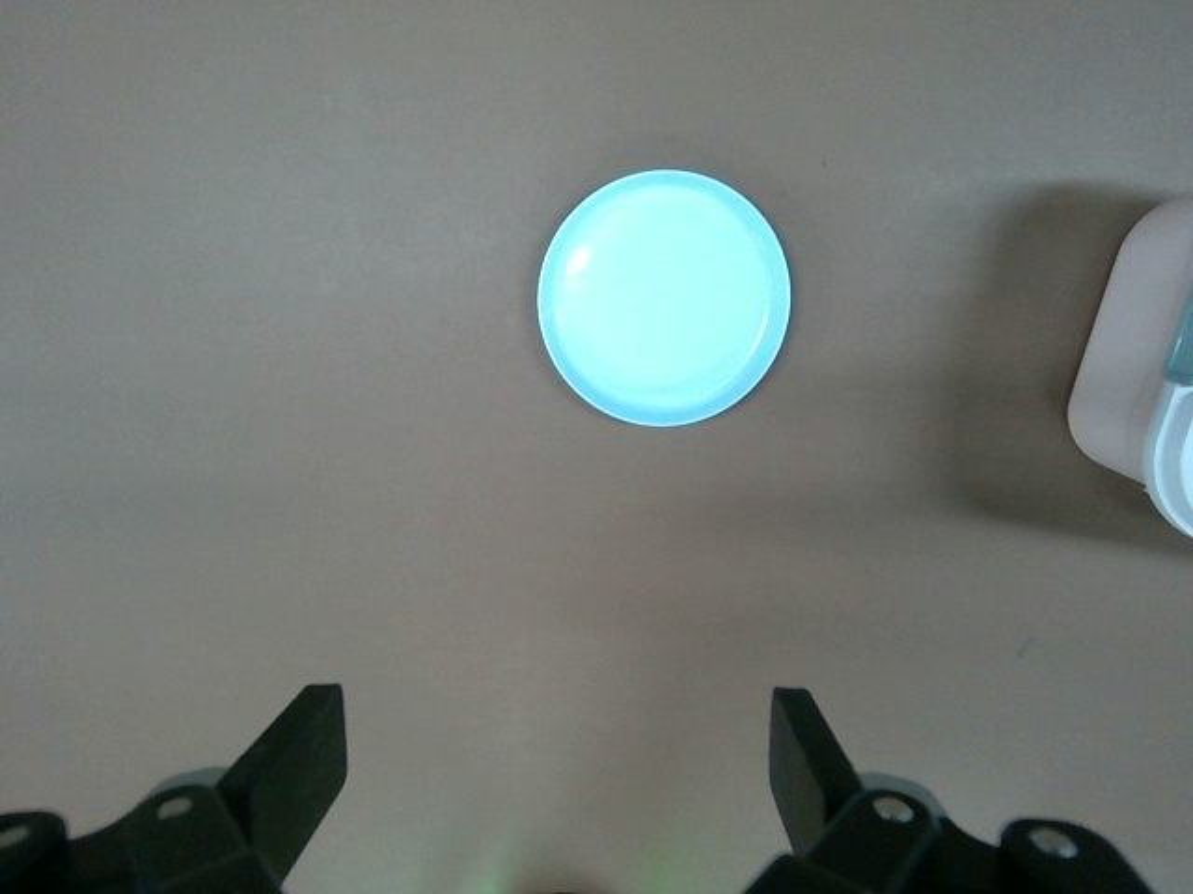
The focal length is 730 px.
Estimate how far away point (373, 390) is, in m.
0.578
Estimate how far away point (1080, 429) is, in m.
0.521
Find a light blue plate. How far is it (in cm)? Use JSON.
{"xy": [664, 284], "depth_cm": 54.0}
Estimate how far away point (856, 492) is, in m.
0.572
